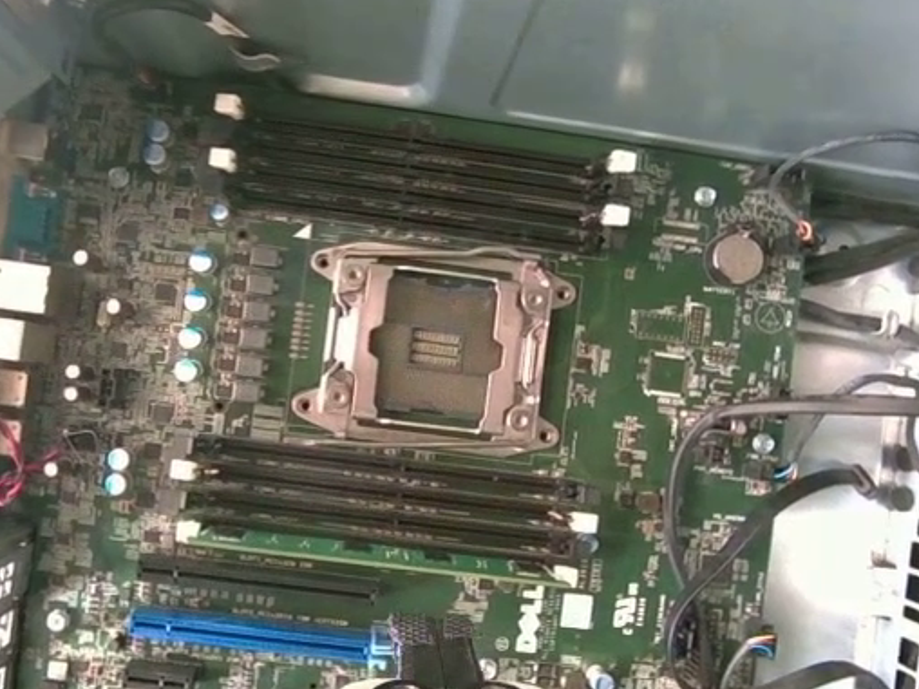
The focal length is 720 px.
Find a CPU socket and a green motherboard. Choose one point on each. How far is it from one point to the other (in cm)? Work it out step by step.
CPU socket: at (435, 339), depth ≈ 27.6 cm
Green motherboard: at (322, 217), depth ≈ 27.7 cm
Gap across the image ≈ 6.4 cm
Depth gap = 27.7 - 27.6 = 0.1 cm
Total distance = sqrt(gap across the image^2 + depth gap^2) = sqrt(6.4^2 + 0.1^2) = 6.4 cm
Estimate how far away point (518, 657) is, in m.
0.278
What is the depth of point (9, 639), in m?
0.263
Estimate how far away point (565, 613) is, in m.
0.278
